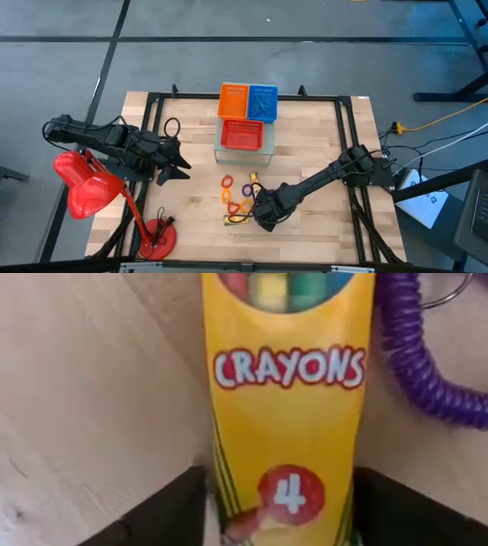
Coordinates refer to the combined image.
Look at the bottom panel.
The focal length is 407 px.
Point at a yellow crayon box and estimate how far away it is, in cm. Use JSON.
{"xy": [286, 394], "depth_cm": 8.4}
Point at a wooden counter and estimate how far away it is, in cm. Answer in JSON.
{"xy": [14, 358], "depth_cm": 9.8}
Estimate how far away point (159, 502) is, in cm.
8.1
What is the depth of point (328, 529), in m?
0.093
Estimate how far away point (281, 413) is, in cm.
8.5
